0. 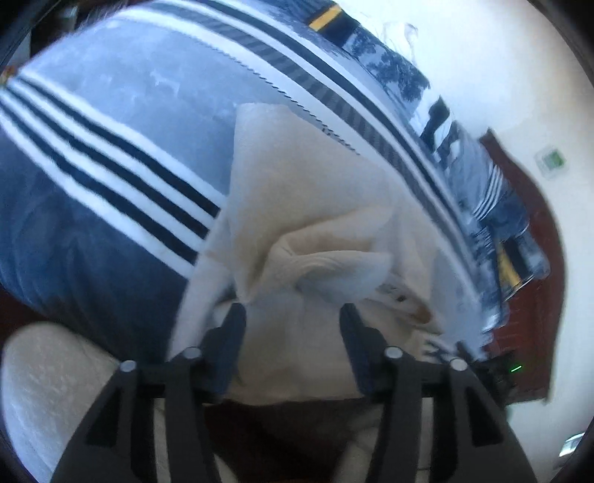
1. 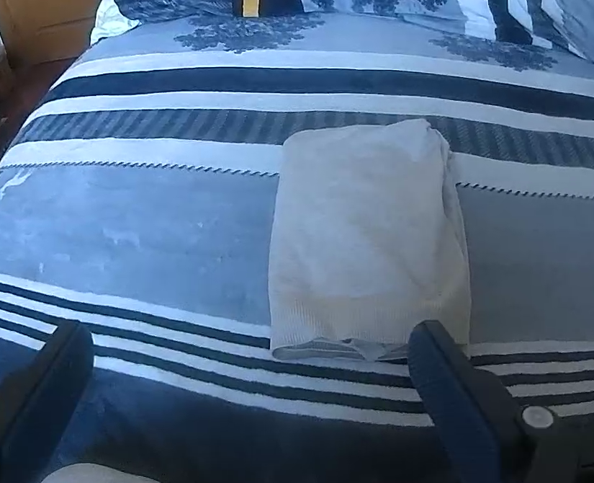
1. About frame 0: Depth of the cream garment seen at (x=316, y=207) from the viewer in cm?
22.1
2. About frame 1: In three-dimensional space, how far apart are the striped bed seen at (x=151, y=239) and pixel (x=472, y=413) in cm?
50.0
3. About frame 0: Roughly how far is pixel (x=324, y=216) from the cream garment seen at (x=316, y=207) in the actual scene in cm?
1.3
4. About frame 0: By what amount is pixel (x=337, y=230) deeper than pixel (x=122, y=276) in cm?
8.1
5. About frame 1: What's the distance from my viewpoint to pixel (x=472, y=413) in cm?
8.7
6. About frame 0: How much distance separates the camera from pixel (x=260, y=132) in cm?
20.2
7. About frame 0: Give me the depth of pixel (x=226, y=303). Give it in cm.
17.5
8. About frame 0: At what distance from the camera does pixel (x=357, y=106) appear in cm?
46.9
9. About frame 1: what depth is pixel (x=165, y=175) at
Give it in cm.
61.8
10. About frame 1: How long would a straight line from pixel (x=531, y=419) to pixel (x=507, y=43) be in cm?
108.7
